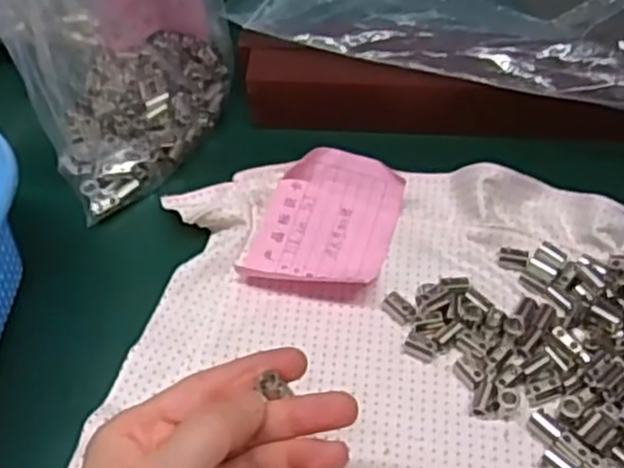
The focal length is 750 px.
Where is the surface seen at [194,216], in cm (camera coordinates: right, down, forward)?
(-5.9, -0.9, 37.9)

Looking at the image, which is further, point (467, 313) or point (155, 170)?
point (155, 170)

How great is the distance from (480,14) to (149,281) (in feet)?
0.772

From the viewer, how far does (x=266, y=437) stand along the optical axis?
263 millimetres

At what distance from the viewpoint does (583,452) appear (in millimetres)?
306

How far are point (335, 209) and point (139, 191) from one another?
0.356 ft

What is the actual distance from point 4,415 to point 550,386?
0.798 feet

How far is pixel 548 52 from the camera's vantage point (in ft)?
1.280

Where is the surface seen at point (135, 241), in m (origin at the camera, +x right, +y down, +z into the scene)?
(-0.094, 0.004, 0.400)

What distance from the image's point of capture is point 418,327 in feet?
1.143

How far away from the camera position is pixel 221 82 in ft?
1.489

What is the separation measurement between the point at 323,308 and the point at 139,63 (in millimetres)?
199

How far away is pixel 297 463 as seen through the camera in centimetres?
25.4

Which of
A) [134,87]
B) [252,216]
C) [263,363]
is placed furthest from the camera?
[134,87]

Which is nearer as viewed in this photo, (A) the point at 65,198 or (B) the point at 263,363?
(B) the point at 263,363

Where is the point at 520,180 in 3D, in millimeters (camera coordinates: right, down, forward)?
(108, -28, 384)

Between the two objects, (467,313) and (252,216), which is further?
(252,216)

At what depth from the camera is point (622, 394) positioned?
314mm

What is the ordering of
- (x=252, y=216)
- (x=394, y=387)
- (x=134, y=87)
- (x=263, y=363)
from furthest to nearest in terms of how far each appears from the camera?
(x=134, y=87), (x=252, y=216), (x=394, y=387), (x=263, y=363)

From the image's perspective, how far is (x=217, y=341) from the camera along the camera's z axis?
13.89 inches

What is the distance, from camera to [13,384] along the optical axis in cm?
34.2

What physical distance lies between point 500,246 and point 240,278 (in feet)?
0.435

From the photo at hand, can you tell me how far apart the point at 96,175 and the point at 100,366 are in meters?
0.107
